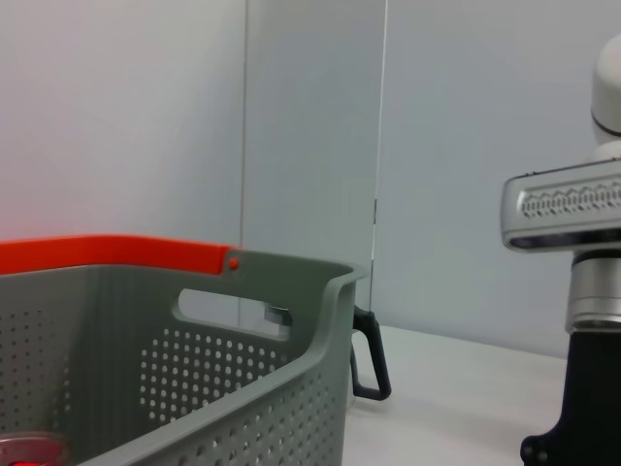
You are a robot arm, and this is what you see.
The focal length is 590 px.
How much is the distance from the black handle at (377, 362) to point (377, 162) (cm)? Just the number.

45.3

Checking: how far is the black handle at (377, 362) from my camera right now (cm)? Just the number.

60.9

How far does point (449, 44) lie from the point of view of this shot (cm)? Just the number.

91.1

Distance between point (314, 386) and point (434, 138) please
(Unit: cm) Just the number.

68.9

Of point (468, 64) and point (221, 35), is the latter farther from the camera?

no

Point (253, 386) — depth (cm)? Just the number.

26.3

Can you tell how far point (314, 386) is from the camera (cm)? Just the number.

32.1

